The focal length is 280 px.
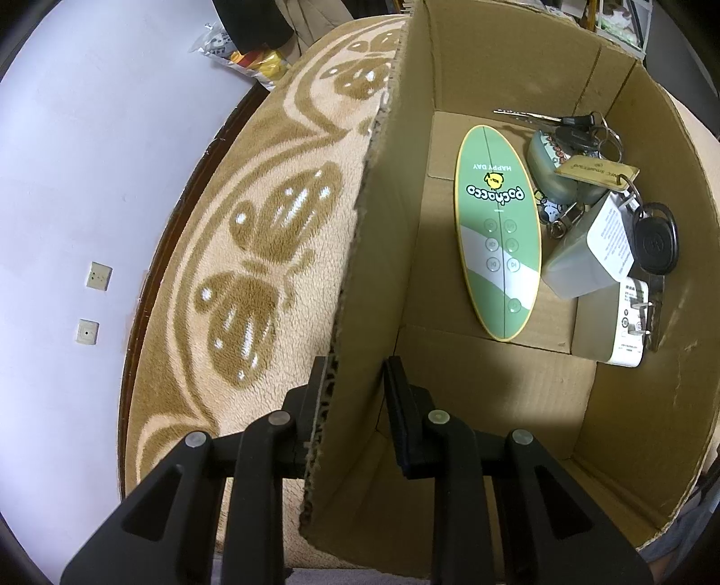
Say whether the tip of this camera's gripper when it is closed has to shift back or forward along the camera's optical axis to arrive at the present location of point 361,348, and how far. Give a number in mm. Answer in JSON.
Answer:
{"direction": "back", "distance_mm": 44}

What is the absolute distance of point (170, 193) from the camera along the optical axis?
818mm

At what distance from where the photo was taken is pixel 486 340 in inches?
5.87

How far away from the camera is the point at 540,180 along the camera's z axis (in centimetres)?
14.5

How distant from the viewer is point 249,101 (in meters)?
0.908

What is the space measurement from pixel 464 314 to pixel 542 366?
0.061 meters

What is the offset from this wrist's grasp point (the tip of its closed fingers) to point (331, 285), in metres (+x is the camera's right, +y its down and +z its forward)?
(-0.017, -0.041, 0.061)

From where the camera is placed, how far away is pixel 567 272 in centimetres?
11.4

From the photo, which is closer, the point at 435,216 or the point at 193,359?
the point at 435,216

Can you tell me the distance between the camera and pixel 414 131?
0.111 metres

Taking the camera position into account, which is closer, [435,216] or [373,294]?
[373,294]

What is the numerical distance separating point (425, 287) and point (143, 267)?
1.069 metres

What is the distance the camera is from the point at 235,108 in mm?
881

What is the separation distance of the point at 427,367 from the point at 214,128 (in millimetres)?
1162

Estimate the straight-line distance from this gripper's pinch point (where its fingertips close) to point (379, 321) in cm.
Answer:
3.8

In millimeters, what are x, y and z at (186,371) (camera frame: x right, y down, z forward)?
(-164, 74, 225)

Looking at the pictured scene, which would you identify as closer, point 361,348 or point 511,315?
point 361,348

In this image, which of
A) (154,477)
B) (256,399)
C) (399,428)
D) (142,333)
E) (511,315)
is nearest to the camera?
(154,477)

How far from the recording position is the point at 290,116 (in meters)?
0.258

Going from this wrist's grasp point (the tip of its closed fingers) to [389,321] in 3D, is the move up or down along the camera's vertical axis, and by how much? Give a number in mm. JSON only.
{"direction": "up", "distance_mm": 22}

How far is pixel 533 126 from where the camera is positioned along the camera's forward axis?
0.505 ft

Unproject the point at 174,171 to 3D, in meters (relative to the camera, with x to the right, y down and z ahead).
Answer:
(-0.673, -0.454, 0.796)

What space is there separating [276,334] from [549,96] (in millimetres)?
269

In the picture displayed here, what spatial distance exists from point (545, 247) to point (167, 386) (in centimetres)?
35.2

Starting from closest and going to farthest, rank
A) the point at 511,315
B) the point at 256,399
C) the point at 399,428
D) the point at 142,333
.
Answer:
the point at 399,428 < the point at 511,315 < the point at 256,399 < the point at 142,333

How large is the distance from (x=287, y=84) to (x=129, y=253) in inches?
33.91

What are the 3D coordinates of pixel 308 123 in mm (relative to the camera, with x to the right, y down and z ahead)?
(-49, -174, 243)
